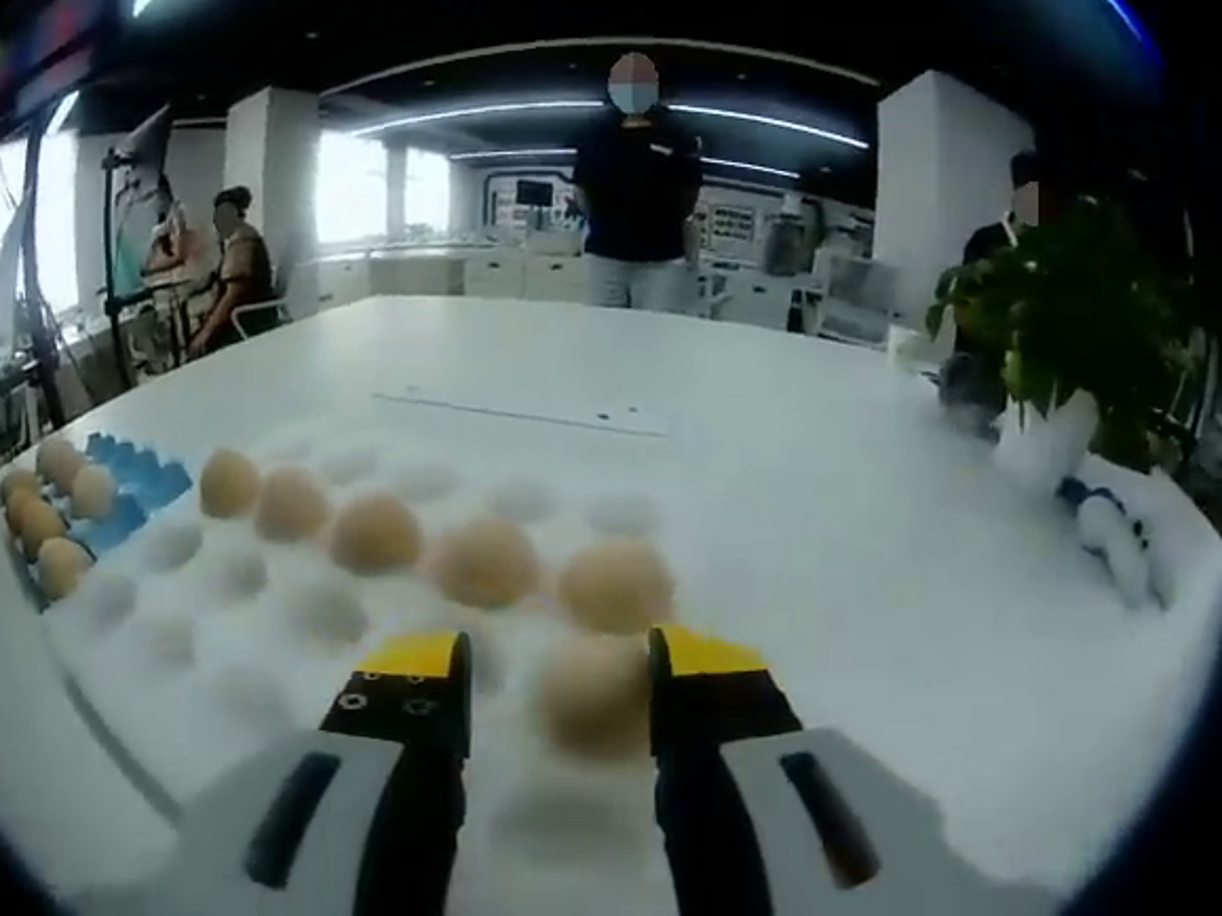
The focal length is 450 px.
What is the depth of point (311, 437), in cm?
27.2
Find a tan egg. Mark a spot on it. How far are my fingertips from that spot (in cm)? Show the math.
Where the fingertips would meet: pixel (596, 605), depth ≈ 12.8 cm
Tan egg: pixel (617, 587), depth ≈ 15.1 cm
Ahead = object depth − fingertip depth = 15.1 − 12.8 = 2.3 cm
Right of the fingertips ≈ 0.9 cm
Down from the fingertips ≈ 0.3 cm
Straight-line distance = √(ahead² + right² + down²) = √(2.3² + 0.9² + 0.3²) = 2.5 cm
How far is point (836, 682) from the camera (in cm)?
13.9
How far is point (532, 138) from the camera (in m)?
5.367
